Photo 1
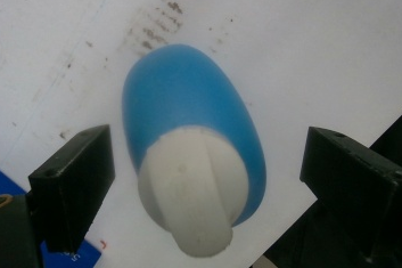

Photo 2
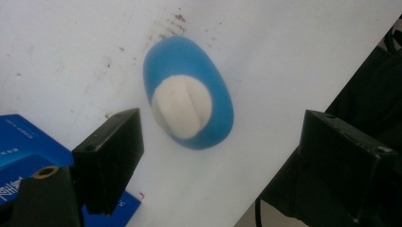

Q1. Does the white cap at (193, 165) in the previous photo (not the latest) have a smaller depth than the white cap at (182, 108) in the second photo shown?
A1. yes

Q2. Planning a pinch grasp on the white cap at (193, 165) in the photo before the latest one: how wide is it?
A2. 0.029 meters

